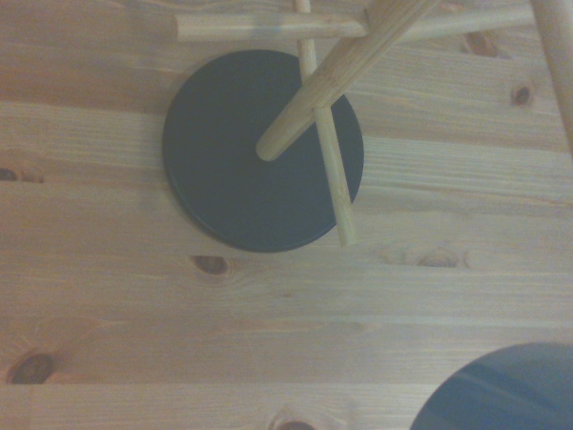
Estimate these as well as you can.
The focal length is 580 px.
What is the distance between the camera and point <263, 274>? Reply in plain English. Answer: Maybe 44.0 cm.
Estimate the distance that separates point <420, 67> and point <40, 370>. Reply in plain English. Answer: I get 38.0 cm.
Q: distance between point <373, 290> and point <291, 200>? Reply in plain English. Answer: I'd say 9.9 cm.
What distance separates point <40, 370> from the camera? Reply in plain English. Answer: 39.4 cm, roughly.
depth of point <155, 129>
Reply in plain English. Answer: It's roughly 43.5 cm from the lens.
